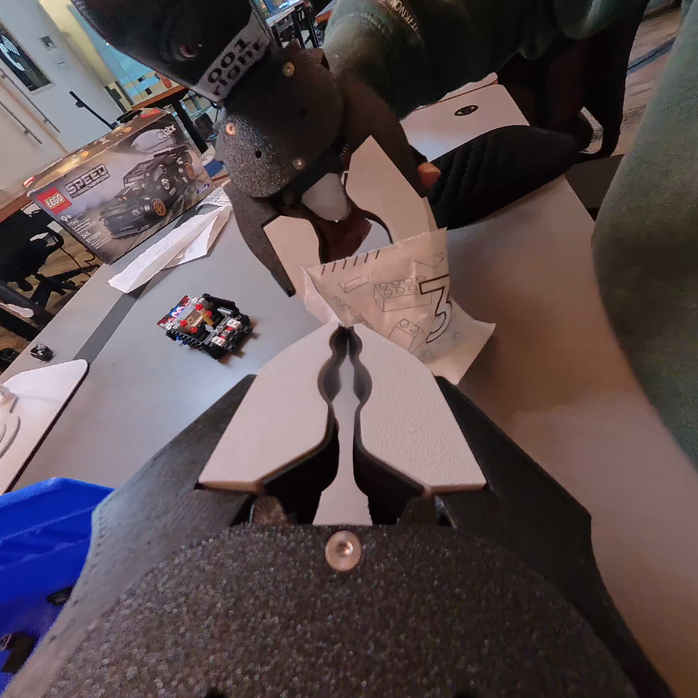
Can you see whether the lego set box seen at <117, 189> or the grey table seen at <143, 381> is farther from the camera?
Comparing how far the lego set box seen at <117, 189> and the grey table seen at <143, 381> are from the camera, the farther is the lego set box.
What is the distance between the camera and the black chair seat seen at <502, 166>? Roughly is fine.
The black chair seat seen at <502, 166> has a depth from the camera of 307 mm.
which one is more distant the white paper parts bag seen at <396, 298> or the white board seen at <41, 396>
Given the white paper parts bag seen at <396, 298> and the white board seen at <41, 396>, the farther one from the lens is the white board.
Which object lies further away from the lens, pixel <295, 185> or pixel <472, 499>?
Of pixel <295, 185> and pixel <472, 499>, the one farther from the camera is pixel <295, 185>.
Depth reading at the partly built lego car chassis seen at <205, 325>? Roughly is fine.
The distance from the camera to the partly built lego car chassis seen at <205, 325> is 328 mm.
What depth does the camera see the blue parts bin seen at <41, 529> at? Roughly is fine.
The camera sees the blue parts bin seen at <41, 529> at a depth of 148 mm.
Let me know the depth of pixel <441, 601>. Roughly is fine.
The camera sees pixel <441, 601> at a depth of 44 mm.
